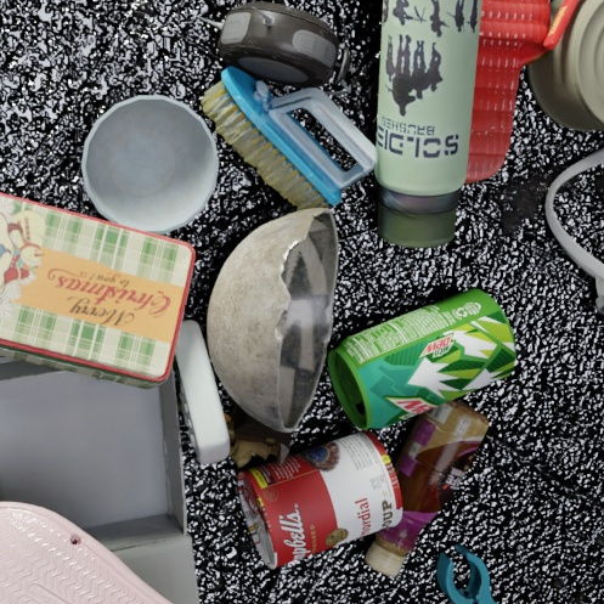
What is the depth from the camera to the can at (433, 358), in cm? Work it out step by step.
Edges: (336, 395), (510, 325)
True span across the view ≈ 16.1 cm
Span in pixels = √((510 - 336)² + (395 - 325)²) = 188 px
Focal length ≈ 1120 px
Distance = focal length × true span / span in pixels = 1120 × 16.1 / 188 = 95.9 cm
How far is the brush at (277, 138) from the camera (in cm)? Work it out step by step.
Edges: (226, 67), (345, 188)
True span across the view ≈ 13.3 cm
Span in pixels = √((345 - 226)² + (188 - 67)²) = 170 px
Distance = focal length × true span / span in pixels = 1120 × 13.3 / 170 = 87.6 cm
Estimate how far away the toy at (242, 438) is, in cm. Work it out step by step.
Edges: (178, 418), (288, 454)
True span across the view ≈ 9.6 cm
Span in pixels = √((288 - 178)² + (454 - 418)²) = 116 px
Distance = focal length × true span / span in pixels = 1120 × 9.6 / 116 = 92.7 cm
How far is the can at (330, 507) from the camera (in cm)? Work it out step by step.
Edges: (247, 523), (394, 470)
True span across the view ≈ 13.4 cm
Span in pixels = √((394 - 247)² + (523 - 470)²) = 156 px
Distance = focal length × true span / span in pixels = 1120 × 13.4 / 156 = 96.2 cm
